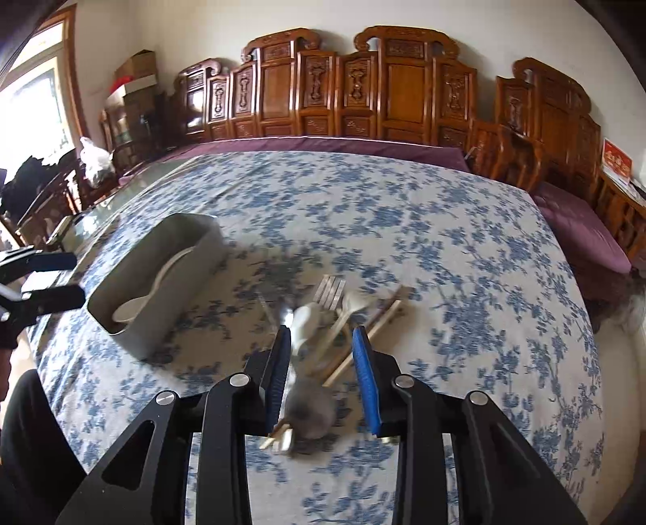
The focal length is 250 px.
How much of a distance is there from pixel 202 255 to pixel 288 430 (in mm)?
221

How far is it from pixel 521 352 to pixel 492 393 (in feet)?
0.22

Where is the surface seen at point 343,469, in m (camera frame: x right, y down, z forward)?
(0.017, 0.151, 0.147)

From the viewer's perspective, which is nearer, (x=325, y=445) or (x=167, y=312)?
(x=325, y=445)

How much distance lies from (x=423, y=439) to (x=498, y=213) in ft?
1.57

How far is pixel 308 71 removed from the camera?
3.289 feet

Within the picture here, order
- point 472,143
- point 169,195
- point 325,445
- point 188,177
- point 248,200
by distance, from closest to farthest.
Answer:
point 325,445 < point 248,200 < point 169,195 < point 188,177 < point 472,143

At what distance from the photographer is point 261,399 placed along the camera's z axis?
0.224ft

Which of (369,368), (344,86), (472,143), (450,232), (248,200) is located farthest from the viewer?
(344,86)

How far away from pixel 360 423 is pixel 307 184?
430mm

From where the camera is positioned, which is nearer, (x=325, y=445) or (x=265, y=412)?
(x=265, y=412)

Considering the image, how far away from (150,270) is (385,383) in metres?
0.38

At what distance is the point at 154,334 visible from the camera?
0.22 meters

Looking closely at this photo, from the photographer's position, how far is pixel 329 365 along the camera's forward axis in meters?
0.21

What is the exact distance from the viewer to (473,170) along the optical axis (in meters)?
0.78

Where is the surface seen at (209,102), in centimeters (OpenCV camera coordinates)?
(-76.8, -116.5, 127.8)

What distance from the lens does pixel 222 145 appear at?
1238mm

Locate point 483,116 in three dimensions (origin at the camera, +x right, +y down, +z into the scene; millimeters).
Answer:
(771, -744, 825)

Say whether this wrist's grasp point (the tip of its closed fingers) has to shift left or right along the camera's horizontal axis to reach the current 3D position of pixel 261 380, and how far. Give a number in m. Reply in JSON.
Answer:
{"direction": "left", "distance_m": 0.021}

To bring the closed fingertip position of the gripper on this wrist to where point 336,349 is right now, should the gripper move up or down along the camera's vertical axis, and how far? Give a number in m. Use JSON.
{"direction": "down", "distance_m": 0.035}

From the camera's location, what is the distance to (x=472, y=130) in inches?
33.12

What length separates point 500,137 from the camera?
0.47 meters

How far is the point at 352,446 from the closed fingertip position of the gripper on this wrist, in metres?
0.11

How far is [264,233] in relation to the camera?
1.201 feet

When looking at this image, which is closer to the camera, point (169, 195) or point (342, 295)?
point (342, 295)

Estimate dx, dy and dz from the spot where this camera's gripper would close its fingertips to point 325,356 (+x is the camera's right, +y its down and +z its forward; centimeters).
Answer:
(0.2, 4.0, 8.9)

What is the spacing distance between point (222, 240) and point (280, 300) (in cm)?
12.3
